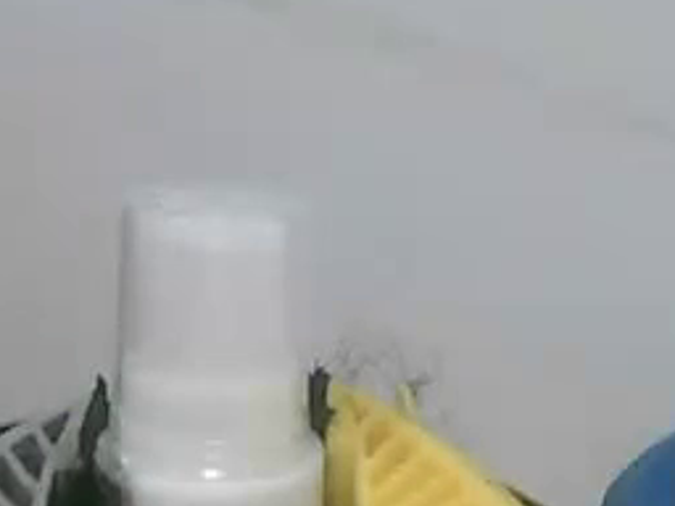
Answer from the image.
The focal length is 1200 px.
| point column 541, row 51 observed depth | 638 mm |
| point column 652, row 409 observed depth | 621 mm |
| point column 620, row 162 observed depth | 620 mm |
| point column 69, row 1 observed depth | 838 mm |
| point column 668, row 133 observed depth | 603 mm |
